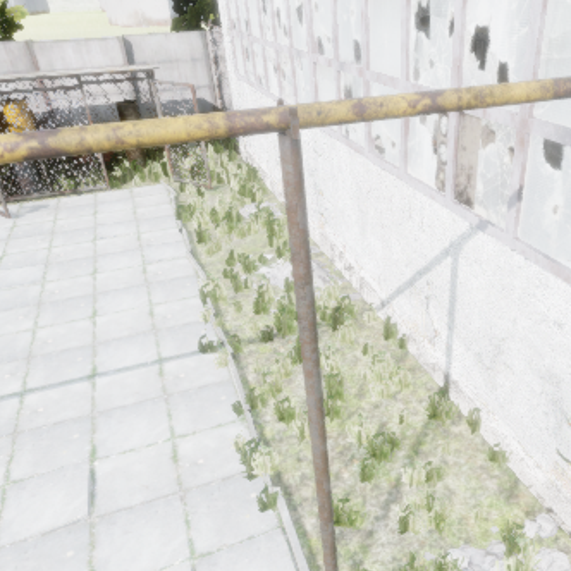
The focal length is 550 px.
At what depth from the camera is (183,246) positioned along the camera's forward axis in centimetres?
1348

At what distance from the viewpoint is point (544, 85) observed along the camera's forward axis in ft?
10.7

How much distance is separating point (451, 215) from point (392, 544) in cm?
388

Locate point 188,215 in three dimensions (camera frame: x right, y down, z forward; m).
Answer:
(-2.33, -1.68, 14.67)

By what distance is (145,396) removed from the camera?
27.8 feet

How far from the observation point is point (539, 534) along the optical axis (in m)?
5.39

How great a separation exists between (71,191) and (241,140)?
18.6 feet

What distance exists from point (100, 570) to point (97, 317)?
570 centimetres

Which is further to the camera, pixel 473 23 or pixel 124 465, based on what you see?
pixel 124 465

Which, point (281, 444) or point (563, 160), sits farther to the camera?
point (563, 160)

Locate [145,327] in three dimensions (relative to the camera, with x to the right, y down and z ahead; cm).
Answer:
(-241, 81, 1024)

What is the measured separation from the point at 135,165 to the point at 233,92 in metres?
4.03

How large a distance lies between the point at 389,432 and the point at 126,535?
3.37 m

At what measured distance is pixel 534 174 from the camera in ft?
41.9

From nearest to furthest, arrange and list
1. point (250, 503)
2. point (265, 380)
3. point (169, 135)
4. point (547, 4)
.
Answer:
point (169, 135), point (547, 4), point (250, 503), point (265, 380)

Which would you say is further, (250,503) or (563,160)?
(563,160)

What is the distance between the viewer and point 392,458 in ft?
21.5

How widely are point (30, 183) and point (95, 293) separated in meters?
7.79

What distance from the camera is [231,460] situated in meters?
7.04

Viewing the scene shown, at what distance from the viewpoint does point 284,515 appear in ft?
19.6

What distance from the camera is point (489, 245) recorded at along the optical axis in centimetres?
590

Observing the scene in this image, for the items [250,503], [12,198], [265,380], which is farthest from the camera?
[12,198]

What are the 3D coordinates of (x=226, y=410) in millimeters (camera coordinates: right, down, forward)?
(-802, 1818, 7946)
